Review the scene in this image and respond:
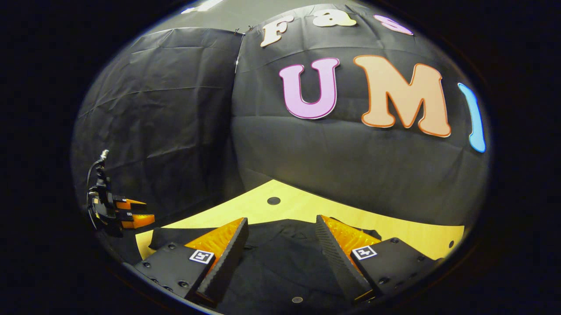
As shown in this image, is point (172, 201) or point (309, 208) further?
point (172, 201)

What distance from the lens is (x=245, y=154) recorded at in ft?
3.023

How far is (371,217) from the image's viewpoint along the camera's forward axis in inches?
15.89

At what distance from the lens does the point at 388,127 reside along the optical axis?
1.155ft

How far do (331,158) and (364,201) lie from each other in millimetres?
237

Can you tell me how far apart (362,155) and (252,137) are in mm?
610

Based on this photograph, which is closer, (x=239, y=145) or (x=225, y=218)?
(x=225, y=218)

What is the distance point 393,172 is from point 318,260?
0.396 meters

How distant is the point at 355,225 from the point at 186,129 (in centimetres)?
99.3

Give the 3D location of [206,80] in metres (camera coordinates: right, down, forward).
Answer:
(-0.474, -0.682, 0.689)

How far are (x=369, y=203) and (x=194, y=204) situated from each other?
1008mm

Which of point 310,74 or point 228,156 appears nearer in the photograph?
point 310,74

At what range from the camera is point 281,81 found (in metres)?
0.583

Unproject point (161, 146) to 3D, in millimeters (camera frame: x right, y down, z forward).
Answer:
(-708, -169, 659)

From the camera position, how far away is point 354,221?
16.02 inches

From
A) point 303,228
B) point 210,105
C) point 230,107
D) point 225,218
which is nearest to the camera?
point 303,228

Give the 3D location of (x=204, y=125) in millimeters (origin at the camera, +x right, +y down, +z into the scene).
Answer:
(-468, -332, 793)

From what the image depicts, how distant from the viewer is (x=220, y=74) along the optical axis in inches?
29.22

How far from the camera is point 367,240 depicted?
0.081 m

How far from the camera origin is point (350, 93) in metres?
0.402

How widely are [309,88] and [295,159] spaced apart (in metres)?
0.373

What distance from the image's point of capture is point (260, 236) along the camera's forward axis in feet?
1.216

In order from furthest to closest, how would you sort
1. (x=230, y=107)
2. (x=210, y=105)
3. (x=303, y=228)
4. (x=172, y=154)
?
(x=230, y=107), (x=210, y=105), (x=172, y=154), (x=303, y=228)
